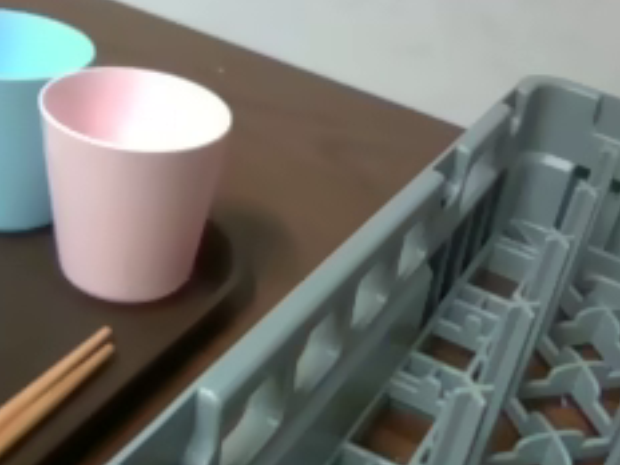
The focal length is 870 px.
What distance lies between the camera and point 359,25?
25.18 inches

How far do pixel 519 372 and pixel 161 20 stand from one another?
46.8 centimetres

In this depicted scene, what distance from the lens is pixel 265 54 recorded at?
687 mm

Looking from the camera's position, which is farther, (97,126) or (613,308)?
(613,308)

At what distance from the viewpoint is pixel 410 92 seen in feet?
2.108

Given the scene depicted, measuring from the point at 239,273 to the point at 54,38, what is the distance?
136mm

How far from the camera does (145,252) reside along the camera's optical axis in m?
0.377

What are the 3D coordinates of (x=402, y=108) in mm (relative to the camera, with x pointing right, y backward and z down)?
(70, -647, -92)

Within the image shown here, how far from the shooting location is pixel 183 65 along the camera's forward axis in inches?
25.40

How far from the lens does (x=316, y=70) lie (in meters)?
0.672

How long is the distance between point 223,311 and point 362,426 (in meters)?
0.099

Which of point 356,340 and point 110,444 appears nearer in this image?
point 356,340

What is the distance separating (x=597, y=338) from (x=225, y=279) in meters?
0.183

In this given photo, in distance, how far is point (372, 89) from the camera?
656 mm

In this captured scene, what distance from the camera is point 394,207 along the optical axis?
30.7 centimetres

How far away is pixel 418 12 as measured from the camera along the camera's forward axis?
2.015 ft

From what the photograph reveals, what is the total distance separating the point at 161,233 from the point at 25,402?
8.7 cm

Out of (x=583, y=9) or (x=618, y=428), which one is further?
(x=583, y=9)

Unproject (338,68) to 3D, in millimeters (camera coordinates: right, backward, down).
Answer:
(24, -662, -122)

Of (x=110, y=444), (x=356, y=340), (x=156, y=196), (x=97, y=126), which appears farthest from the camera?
(x=97, y=126)

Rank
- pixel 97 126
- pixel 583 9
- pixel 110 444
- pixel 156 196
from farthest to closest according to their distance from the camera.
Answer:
1. pixel 583 9
2. pixel 97 126
3. pixel 156 196
4. pixel 110 444

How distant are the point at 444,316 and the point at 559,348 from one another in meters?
0.056

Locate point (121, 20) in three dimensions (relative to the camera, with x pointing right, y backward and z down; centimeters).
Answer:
(-14.1, -70.1, -16.2)
